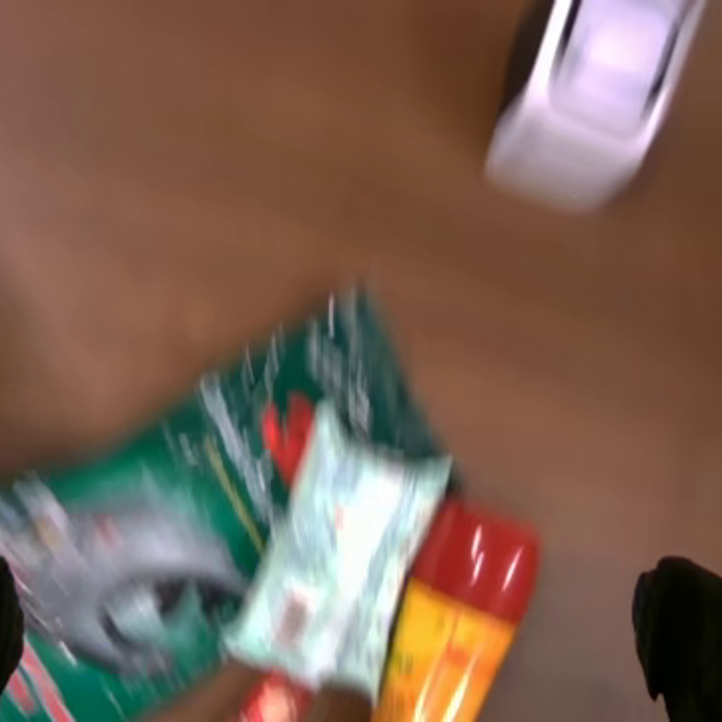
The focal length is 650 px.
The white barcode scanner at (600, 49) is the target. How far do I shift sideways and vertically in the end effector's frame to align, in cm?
right: 15.4 centimeters, up: 7.1 centimeters
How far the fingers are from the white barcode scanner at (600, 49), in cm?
38.9 centimeters
